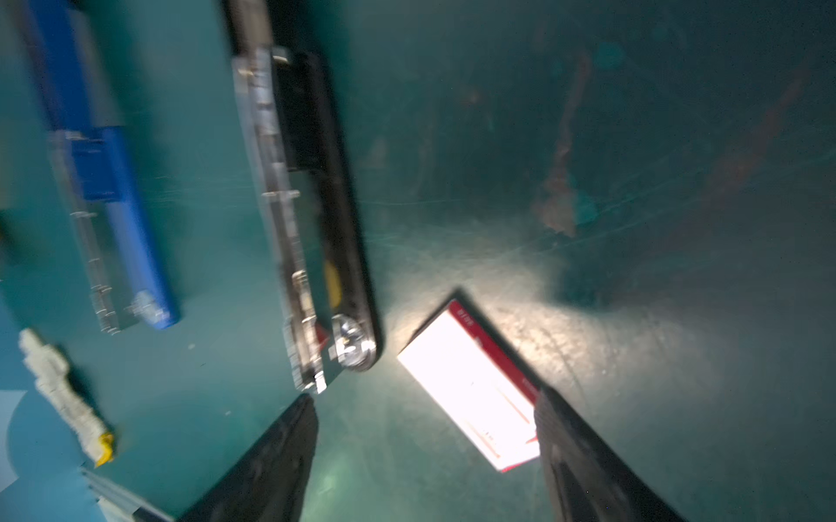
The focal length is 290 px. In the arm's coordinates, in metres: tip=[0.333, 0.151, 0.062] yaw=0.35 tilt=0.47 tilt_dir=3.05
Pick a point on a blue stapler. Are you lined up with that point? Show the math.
Blue stapler: at (91, 162)
Spot straight below the gripper: (453, 339)
Error right in the picture ≈ -0.253 m
Error up in the picture ≈ 0.067 m
Picture right, in the arm's axes = (cos(yaw), sin(yaw)) = (cos(0.35), sin(0.35)) = (0.939, 0.343)
Picture up, in the arm's axes = (-sin(yaw), cos(yaw)) = (-0.343, 0.939)
Move = error right × picture right + error up × picture up = -0.253 × (0.939, 0.343) + 0.067 × (-0.343, 0.939) = (-0.261, -0.024) m
New position = tip + move = (0.333, 0.151) + (-0.261, -0.024) = (0.072, 0.127) m
Length of the move = √((-0.261)² + (-0.024)²) = 0.262 m
Lined up (within 0.02 m)? 0.262 ≥ 0.02, so no
